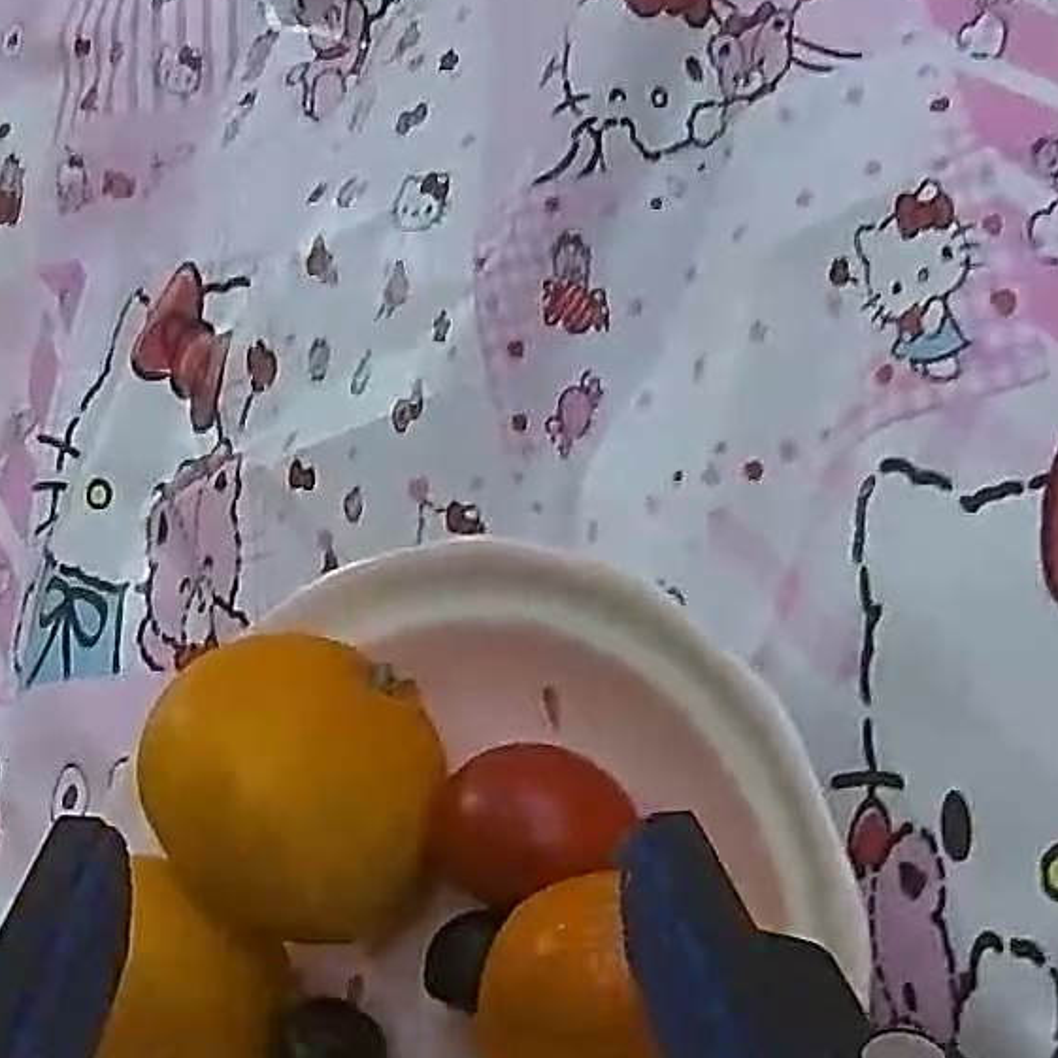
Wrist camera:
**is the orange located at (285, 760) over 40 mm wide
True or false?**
True

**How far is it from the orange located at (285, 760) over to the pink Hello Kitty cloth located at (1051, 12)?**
204 mm

